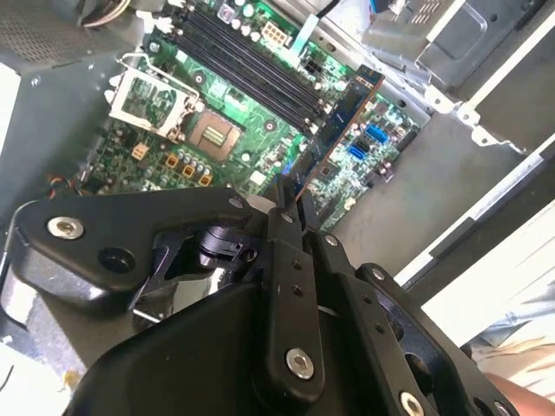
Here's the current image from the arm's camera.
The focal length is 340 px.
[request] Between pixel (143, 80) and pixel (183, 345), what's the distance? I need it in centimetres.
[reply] Around 29.4 cm, point to point.
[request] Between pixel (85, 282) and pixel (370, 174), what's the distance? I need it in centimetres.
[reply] Around 30.8 cm, point to point.
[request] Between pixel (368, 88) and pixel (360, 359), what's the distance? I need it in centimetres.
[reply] Around 10.1 cm, point to point.
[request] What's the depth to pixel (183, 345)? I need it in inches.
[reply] It's 2.5 in away.
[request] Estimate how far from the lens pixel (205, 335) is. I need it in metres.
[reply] Roughly 0.067 m.
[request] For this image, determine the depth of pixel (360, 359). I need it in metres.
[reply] Approximately 0.073 m.
